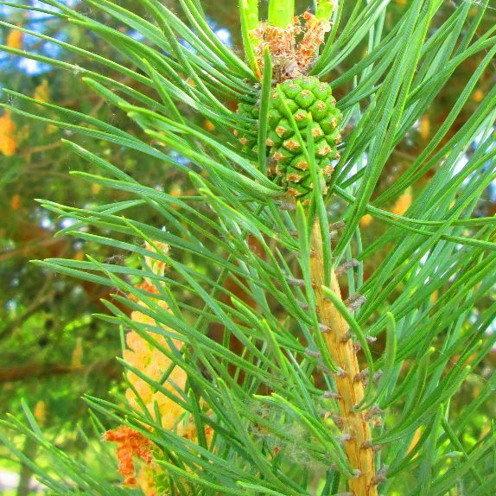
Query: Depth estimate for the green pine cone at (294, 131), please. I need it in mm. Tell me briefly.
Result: In camera coordinates, the green pine cone at (294, 131) has a depth of 237mm.
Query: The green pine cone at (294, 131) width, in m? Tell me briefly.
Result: The breadth of the green pine cone at (294, 131) is about 0.015m.
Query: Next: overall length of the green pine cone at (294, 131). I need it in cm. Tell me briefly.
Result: In real life, the green pine cone at (294, 131) is about 2.5cm long.
